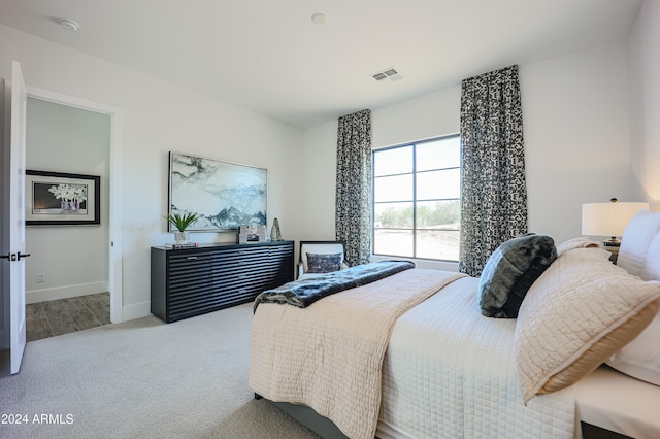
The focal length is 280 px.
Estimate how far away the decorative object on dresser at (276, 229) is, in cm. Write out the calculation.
Edges: (274, 217), (277, 241)
Actual size ≈ 39.0 cm
Apparent size = √((277 - 274)² + (241 - 217)²) = 24 px
Depth = focal length × actual size / apparent size = 280 × 39.0 / 24 = 455.0 cm
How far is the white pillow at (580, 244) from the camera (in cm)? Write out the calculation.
Edges: (556, 252), (598, 243)
Actual size ≈ 27.0 cm
Apparent size = √((598 - 556)² + (252 - 243)²) = 43 px
Depth = focal length × actual size / apparent size = 280 × 27.0 / 43 = 175.8 cm
